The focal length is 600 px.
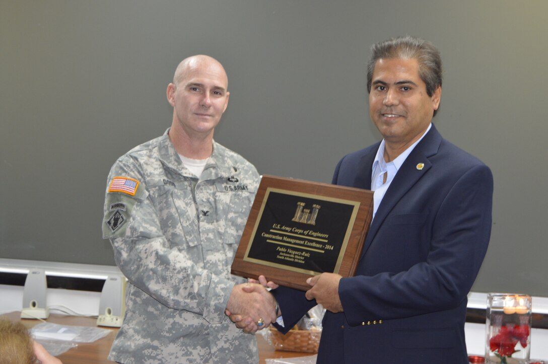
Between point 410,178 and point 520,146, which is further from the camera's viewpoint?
point 520,146

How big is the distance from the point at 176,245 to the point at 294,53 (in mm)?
1605

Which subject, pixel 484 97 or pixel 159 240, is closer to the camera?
pixel 159 240

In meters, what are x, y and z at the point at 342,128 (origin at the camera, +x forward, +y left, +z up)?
(3.47, -0.39, 0.31)

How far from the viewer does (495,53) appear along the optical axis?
3209mm

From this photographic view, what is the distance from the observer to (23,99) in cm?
385

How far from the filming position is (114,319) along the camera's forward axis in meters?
3.43

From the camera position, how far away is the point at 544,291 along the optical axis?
318 cm

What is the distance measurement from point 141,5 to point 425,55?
7.54ft

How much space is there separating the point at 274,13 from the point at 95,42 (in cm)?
114

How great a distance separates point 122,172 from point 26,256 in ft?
6.18

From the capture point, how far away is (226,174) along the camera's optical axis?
8.15ft

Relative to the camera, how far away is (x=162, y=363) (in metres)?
2.30

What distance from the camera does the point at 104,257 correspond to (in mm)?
3760

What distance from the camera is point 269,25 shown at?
3.53m

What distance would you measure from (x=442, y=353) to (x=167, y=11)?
2.69 metres

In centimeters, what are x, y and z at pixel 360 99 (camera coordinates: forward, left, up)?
(345, -50, 47)

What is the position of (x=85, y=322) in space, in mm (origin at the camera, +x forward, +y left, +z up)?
(3539, 1101, -826)

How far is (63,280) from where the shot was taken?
12.3 feet

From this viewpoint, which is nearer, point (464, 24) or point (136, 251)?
point (136, 251)

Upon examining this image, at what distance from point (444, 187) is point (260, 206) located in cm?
69

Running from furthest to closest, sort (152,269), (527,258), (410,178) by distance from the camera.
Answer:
1. (527,258)
2. (152,269)
3. (410,178)

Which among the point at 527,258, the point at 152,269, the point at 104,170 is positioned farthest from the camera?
the point at 104,170
